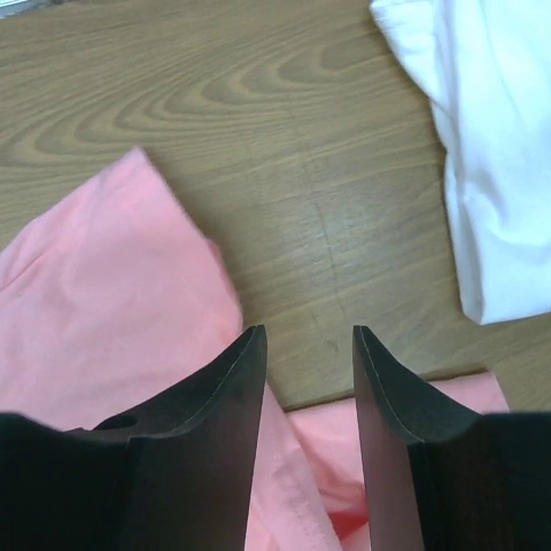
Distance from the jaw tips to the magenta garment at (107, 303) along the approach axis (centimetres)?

5.9 cm

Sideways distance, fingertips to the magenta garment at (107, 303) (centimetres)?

10.7 cm left

